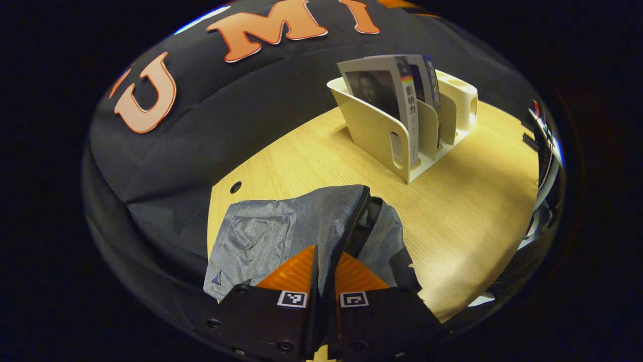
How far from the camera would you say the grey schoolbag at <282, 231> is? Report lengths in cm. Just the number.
28.8
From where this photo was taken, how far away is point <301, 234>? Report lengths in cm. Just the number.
26.5
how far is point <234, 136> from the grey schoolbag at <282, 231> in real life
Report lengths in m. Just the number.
0.466
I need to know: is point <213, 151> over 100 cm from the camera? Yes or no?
no
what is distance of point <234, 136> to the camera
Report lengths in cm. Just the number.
52.1
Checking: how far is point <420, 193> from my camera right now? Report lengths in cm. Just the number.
26.0
